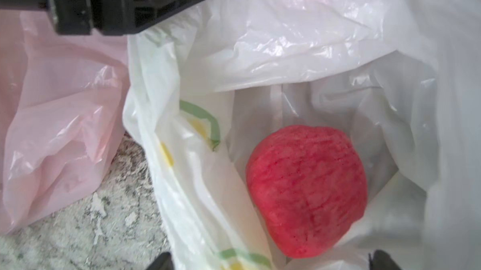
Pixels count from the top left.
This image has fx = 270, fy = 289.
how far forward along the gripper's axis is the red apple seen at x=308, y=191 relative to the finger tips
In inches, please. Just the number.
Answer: 2.1
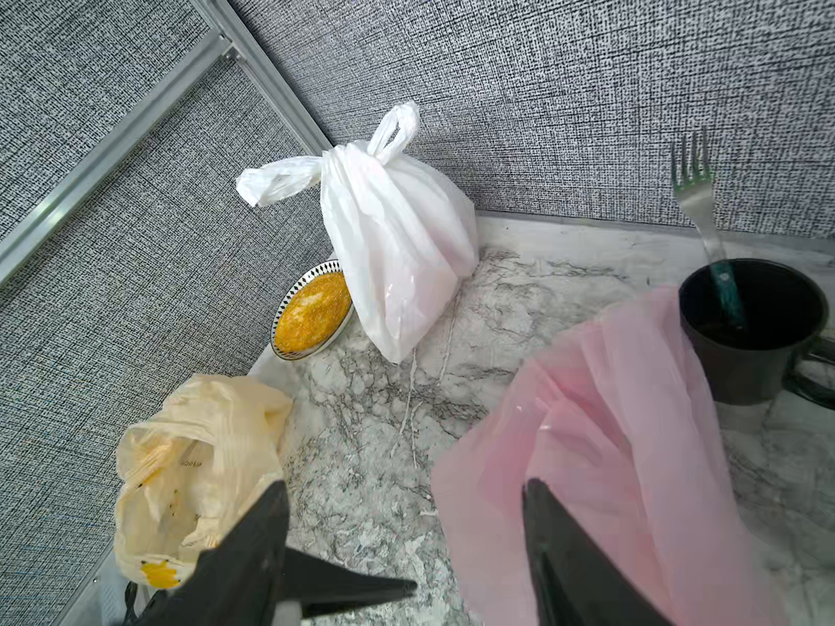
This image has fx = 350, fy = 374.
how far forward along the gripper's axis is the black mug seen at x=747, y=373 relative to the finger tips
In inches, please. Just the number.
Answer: 6.3
